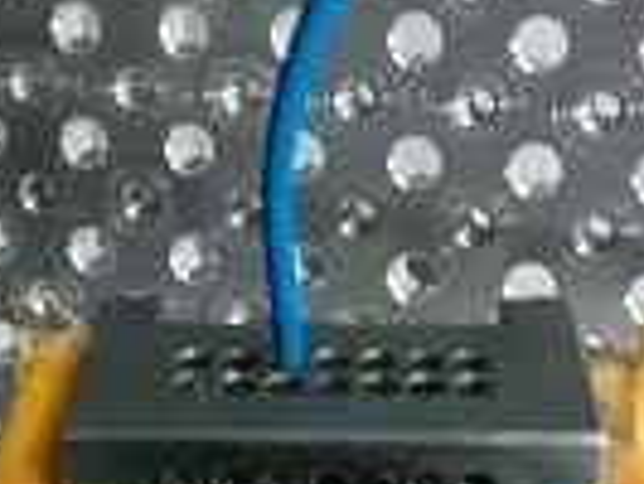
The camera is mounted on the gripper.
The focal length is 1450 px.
When pixel 607,268 and the connector at pixel 322,399 are compared by camera distance, the farther is pixel 607,268.
From the look of it, pixel 152,365 is 0.132 m from the camera.
The distance from the camera to pixel 515,399 comes out to 0.125 m.
